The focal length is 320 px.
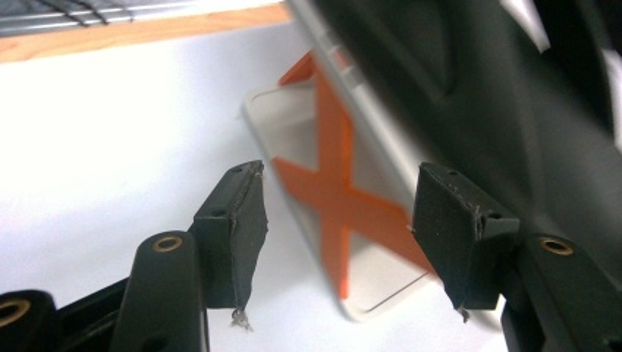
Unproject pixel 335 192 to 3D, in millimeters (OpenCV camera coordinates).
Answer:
(17, 12, 225)

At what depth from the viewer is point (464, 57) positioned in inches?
6.35

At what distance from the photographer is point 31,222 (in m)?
0.254

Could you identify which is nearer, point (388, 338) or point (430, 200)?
point (430, 200)

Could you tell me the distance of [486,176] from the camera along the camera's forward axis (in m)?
0.143

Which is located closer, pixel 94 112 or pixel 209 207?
pixel 209 207

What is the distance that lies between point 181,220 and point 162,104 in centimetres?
12.2

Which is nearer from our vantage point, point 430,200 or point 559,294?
point 559,294

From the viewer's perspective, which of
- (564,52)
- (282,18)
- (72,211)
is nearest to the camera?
(564,52)

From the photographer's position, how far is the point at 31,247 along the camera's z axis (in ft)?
0.814

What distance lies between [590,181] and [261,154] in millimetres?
256

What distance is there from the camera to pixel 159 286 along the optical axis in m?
0.056

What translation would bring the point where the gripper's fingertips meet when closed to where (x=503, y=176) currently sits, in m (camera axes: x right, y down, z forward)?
(0.077, -0.007, 0.029)

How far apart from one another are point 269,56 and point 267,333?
0.972 ft

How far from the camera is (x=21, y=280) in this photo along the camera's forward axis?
239 mm

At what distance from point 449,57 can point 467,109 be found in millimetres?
30

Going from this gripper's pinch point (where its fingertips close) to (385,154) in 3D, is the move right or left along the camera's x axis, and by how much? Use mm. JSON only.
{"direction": "right", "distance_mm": 27}

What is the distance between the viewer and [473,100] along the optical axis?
0.155 metres

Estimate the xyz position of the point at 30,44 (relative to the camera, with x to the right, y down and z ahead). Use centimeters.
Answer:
(-28.1, -13.2, 31.7)

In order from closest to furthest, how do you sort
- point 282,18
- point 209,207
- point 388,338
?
1. point 209,207
2. point 388,338
3. point 282,18

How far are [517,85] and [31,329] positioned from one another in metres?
0.193

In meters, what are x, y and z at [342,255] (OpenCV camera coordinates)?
(0.025, 0.063, 0.254)

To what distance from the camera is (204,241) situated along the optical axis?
0.072m

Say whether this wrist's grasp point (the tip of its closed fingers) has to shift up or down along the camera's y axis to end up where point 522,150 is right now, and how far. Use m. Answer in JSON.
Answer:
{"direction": "up", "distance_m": 0.020}

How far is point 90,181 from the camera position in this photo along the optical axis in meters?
0.276

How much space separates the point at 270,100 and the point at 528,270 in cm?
30.9

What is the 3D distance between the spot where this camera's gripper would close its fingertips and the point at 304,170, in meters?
0.147
